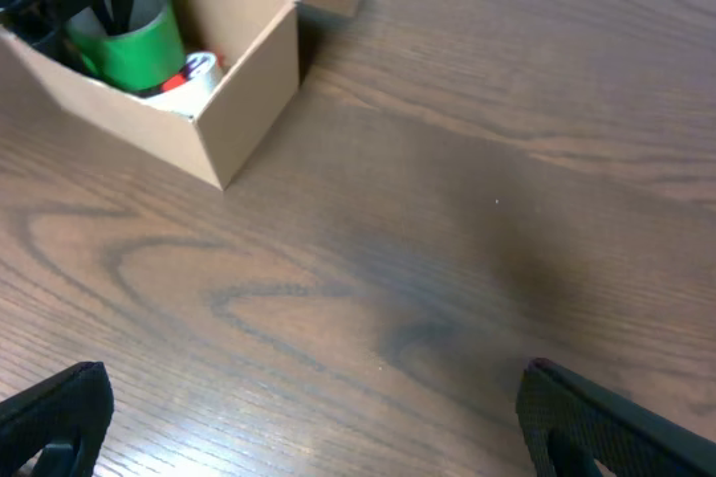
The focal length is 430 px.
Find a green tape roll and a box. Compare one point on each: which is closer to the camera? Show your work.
Green tape roll: pixel (137, 58), depth ≈ 33.8 cm
Box: pixel (243, 28), depth ≈ 39.5 cm
Compare the depths: 33.8 < 39.5
Answer: green tape roll
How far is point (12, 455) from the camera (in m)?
0.067
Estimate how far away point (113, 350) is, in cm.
32.5
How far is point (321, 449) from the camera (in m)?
0.297
